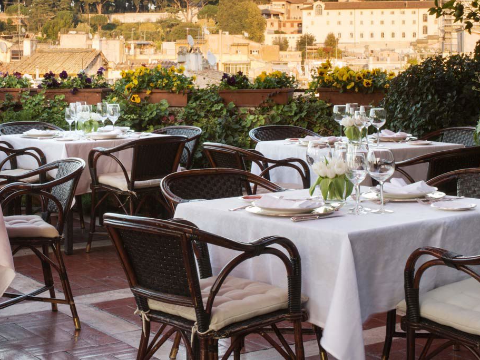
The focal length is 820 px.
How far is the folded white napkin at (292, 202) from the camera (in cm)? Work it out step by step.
Opposite edges: (254, 201), (320, 206)
Physical span ~ 22.8 cm
Span in the image = sqrt((320 - 254)**2 + (206 - 201)**2) = 66 px
Depth = focal length * physical span / span in the image = 820 * 22.8 / 66 = 283.3 cm
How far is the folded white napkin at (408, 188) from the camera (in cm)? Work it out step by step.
Opposite edges: (383, 184), (436, 189)
Physical span ~ 20.2 cm
Span in the image = sqrt((436 - 383)**2 + (189 - 184)**2) = 53 px
Depth = focal length * physical span / span in the image = 820 * 20.2 / 53 = 312.5 cm
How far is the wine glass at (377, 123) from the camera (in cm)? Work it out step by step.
Opposite edges: (378, 107), (376, 143)
Physical span ~ 19.4 cm
Span in the image = sqrt((378 - 376)**2 + (143 - 107)**2) = 36 px
Depth = focal length * physical span / span in the image = 820 * 19.4 / 36 = 441.9 cm
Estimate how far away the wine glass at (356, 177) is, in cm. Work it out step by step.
Opposite edges: (356, 146), (356, 214)
Physical span ~ 23.6 cm
Span in the image = 214 - 146 = 68 px
Depth = focal length * physical span / span in the image = 820 * 23.6 / 68 = 284.6 cm
